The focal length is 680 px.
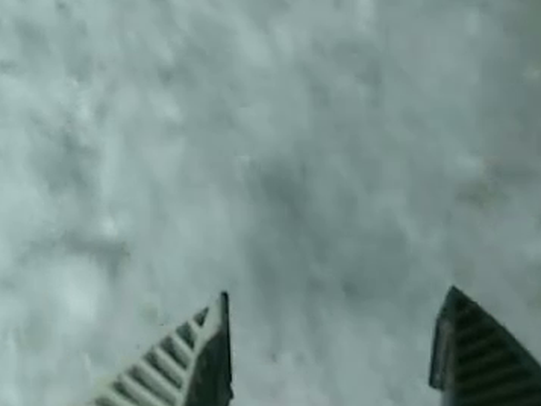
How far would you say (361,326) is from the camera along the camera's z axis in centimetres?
13.2

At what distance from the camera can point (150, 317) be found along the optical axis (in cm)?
13.4

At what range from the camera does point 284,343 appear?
0.437 ft

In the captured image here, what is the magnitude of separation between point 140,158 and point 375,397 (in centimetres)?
6.5

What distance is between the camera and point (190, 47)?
0.123m

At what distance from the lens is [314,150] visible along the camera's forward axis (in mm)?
126

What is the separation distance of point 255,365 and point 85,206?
0.045m

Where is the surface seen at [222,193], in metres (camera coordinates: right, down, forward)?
(-0.009, -0.002, 0.128)

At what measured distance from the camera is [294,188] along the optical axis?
127 mm

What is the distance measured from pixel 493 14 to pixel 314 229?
0.050 meters

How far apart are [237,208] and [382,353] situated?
41mm

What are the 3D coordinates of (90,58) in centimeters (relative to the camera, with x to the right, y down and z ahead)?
(-3.2, -2.6, 12.5)

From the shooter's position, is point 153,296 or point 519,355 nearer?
point 519,355

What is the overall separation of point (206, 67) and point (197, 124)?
10 mm

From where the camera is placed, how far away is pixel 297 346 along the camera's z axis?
133 millimetres

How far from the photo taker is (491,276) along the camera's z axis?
0.129 m

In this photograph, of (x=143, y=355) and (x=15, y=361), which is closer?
(x=143, y=355)

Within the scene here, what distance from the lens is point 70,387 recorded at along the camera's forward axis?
137mm

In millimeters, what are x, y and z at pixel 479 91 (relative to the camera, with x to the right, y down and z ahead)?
(38, -20, 122)

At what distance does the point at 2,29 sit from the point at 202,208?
0.046 meters

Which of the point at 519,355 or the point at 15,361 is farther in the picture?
the point at 15,361
